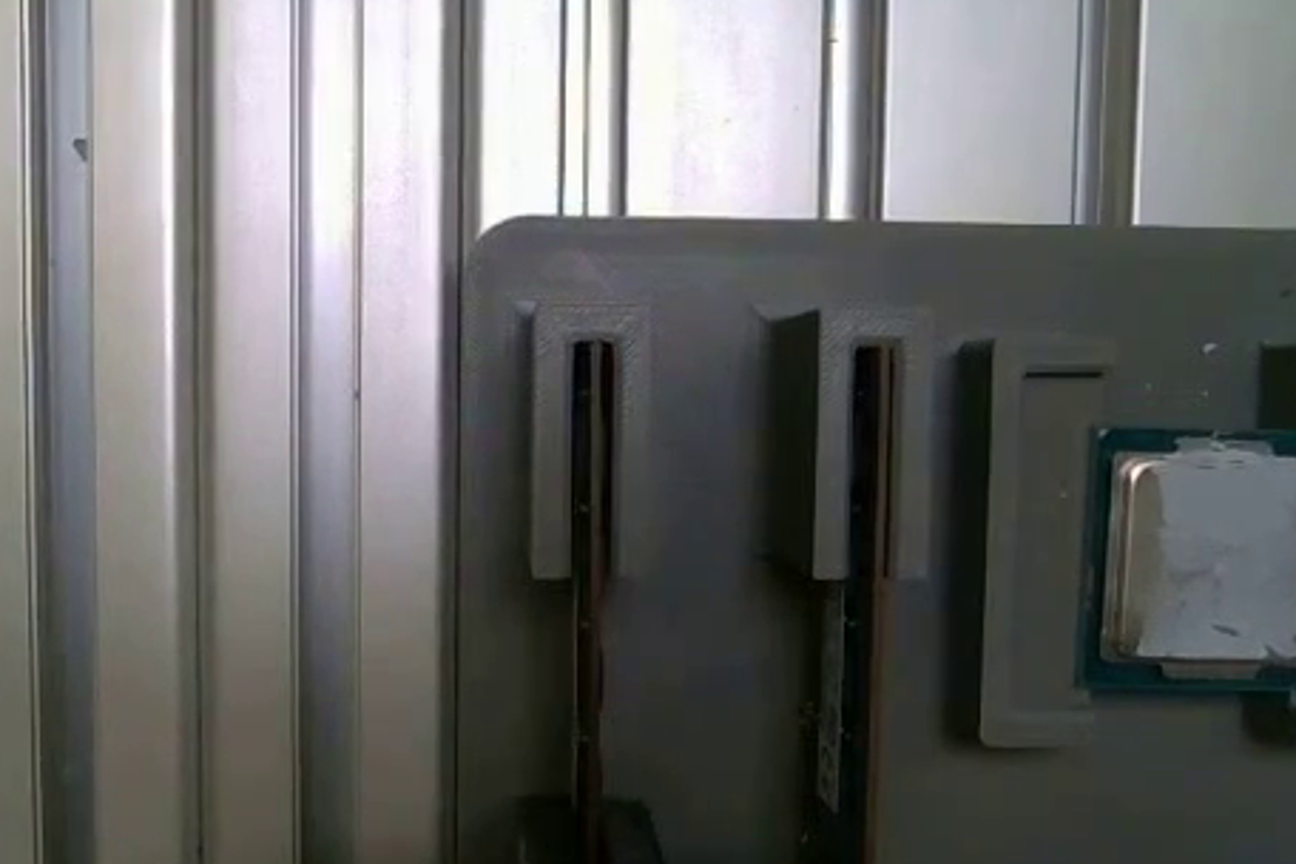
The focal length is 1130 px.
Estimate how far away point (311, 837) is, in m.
0.172
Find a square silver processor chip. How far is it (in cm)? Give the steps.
Pixel: (1220, 524)
Edge pixels: (1210, 675), (1227, 442)
Size in the image = sqrt((1227 - 1210)^2 + (675 - 442)^2) = 234 px
True size: about 3.3 cm
Distance from the camera = focal length * true size / size in the image = 1130 * 3.3 / 234 = 15.9 cm
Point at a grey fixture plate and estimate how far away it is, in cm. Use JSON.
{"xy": [1195, 856], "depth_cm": 16.9}
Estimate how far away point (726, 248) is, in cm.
16.0
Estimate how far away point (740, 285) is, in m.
0.160
